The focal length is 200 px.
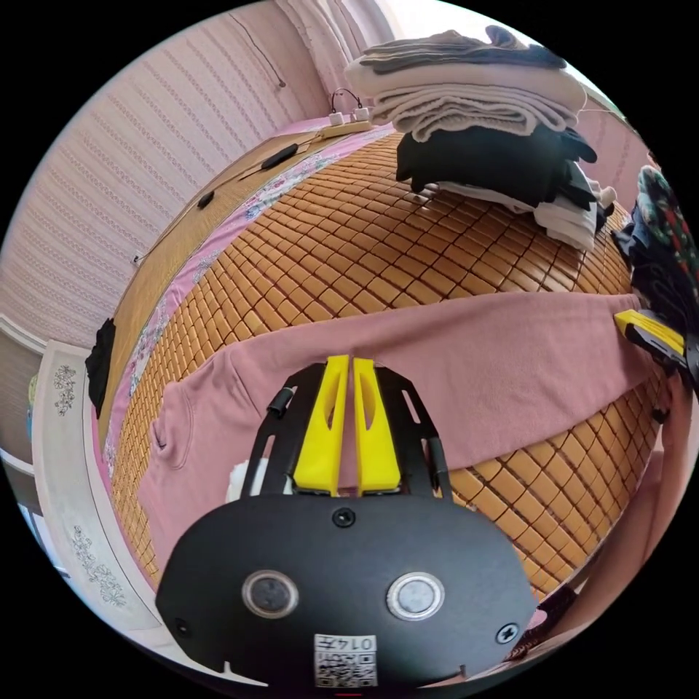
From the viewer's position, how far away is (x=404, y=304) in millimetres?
230

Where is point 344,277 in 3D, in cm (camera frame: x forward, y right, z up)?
(26.9, -1.0, 10.9)

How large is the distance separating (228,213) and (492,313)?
76.4 cm

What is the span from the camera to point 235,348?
263mm

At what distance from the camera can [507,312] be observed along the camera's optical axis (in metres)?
0.18

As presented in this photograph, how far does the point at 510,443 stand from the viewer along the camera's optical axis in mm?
154

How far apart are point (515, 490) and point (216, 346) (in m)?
0.47

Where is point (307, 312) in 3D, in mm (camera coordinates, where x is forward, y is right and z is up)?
(268, -59, 59)

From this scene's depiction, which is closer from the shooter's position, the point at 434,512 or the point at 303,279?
the point at 434,512

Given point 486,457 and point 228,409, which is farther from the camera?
point 228,409

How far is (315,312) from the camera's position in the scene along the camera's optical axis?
0.870 ft

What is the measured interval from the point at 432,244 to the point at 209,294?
44.8 centimetres

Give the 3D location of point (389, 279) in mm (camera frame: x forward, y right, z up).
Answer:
(245, 49, 96)

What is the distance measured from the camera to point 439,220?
248 millimetres

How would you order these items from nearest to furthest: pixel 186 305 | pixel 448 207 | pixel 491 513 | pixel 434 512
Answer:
pixel 434 512, pixel 491 513, pixel 448 207, pixel 186 305

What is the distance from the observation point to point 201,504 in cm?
22.2

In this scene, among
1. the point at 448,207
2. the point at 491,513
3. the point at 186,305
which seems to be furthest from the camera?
the point at 186,305

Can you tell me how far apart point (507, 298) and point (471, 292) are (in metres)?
0.04

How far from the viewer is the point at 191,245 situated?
0.53 meters

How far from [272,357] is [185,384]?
187 mm

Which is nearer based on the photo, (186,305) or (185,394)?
(185,394)

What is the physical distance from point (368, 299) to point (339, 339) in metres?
0.06

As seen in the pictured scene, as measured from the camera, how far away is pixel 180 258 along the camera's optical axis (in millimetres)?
529
